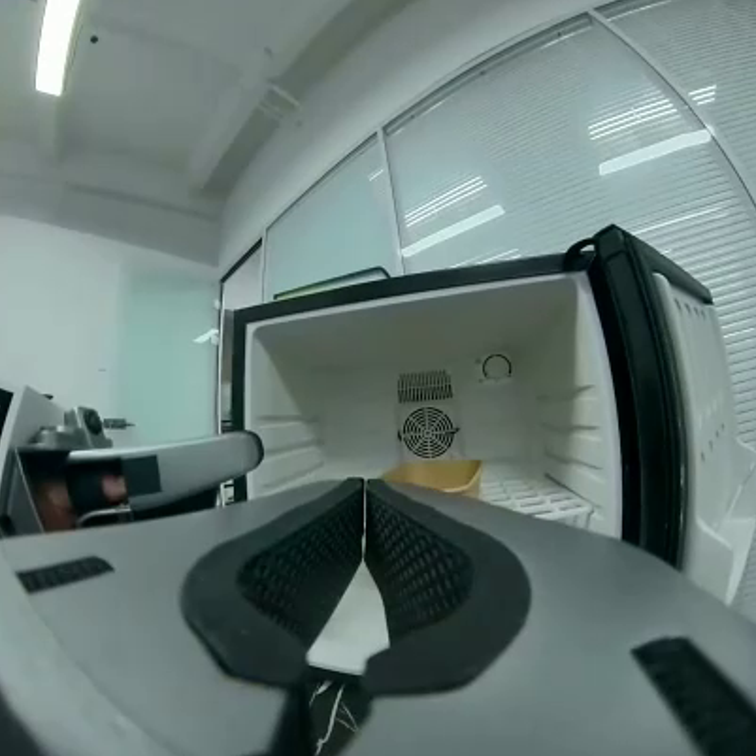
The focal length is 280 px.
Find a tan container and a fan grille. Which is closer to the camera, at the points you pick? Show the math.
Tan container: at (438, 476), depth ≈ 36.8 cm
Fan grille: at (430, 430), depth ≈ 43.3 cm
Depths: 36.8 < 43.3
Closer: tan container
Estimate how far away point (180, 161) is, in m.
2.275
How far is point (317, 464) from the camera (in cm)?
43.9
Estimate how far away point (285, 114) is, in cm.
187.3
